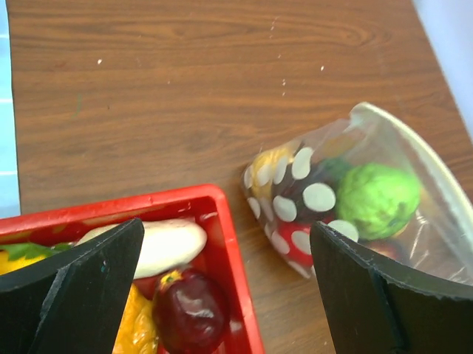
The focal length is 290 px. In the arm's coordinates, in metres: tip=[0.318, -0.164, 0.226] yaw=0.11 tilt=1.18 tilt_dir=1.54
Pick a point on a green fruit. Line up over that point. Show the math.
Green fruit: pixel (378, 195)
Spot straight below the gripper: (177, 249)
Offset right in the picture ≈ 0.155 m
Offset up in the picture ≈ 0.043 m
Picture right, in the arm's axes = (cos(yaw), sin(yaw)) = (cos(0.11), sin(0.11)) = (0.994, 0.110)
Picture up, in the arm's axes = (-sin(yaw), cos(yaw)) = (-0.110, 0.994)
Move = offset right × picture right + offset up × picture up = 0.155 × (0.994, 0.110) + 0.043 × (-0.110, 0.994) = (0.149, 0.060) m
New position = tip + move = (0.318, -0.164) + (0.149, 0.060) = (0.467, -0.104) m
Distance to move = √(0.149² + 0.060²) = 0.161 m
Lined up before moving (within 0.02 m)? 0.161 ≥ 0.02, so no
